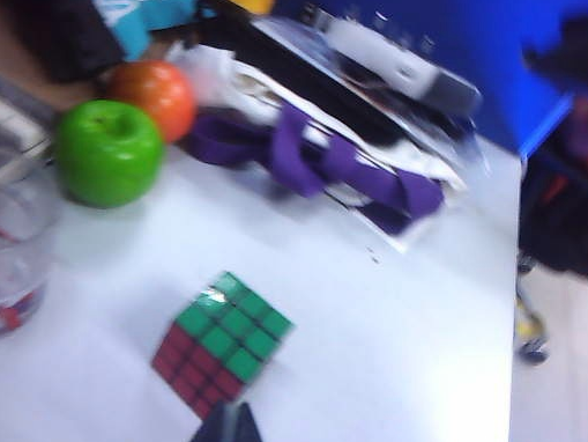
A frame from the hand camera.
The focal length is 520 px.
| straight-line distance point column 575, row 272 to the cube located at column 224, row 341 | 129 cm |
| point column 233, row 172 ↔ point column 74, row 70 distance | 16 cm |
| distance from camera to the cube located at column 224, row 341 | 31 cm |
| camera range to point column 74, row 70 | 43 cm |
